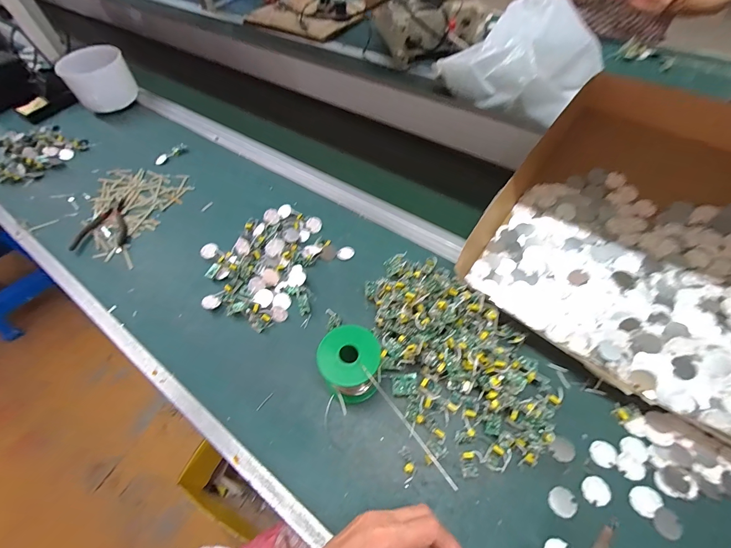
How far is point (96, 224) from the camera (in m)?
0.594
